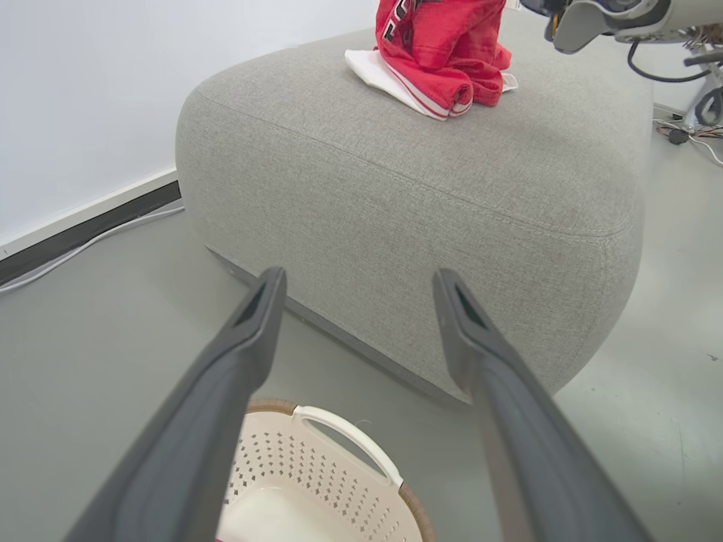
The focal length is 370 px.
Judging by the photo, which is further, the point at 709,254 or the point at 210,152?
the point at 709,254

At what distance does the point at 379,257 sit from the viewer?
0.351m

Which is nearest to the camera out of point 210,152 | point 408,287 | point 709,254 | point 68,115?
point 408,287

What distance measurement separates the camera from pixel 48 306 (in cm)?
53.6

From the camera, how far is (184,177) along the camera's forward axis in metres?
0.464

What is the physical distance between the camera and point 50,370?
0.468 metres

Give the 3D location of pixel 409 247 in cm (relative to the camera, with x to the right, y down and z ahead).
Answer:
(4.3, -2.1, 33.0)

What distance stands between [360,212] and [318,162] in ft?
0.213

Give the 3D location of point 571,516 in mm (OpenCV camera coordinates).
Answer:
(30, 35, 53)

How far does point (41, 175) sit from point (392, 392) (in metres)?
0.625

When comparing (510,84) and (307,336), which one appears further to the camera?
(307,336)

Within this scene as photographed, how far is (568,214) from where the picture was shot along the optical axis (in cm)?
29.9

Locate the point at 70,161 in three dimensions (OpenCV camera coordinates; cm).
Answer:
(-46.8, -17.6, 55.5)

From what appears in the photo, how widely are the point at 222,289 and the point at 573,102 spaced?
1.830 feet

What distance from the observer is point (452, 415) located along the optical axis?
1.661ft

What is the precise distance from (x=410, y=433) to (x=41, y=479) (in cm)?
43.1

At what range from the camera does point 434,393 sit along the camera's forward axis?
0.441m

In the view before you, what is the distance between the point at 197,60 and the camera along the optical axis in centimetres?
65.0

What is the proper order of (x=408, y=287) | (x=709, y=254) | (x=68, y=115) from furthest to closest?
(x=709, y=254) > (x=68, y=115) > (x=408, y=287)

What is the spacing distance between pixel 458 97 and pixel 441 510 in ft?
1.453

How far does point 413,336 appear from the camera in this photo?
38.3 cm

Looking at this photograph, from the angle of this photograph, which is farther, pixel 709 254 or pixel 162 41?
pixel 709 254

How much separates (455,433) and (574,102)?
43.0 cm
